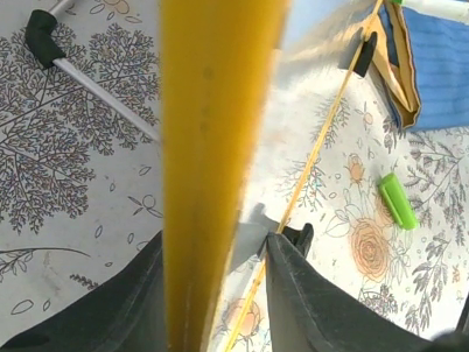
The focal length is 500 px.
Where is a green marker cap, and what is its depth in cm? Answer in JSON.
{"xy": [391, 190], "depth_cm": 35.3}
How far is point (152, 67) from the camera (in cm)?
25.4
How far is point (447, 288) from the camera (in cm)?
38.3
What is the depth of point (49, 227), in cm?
20.3
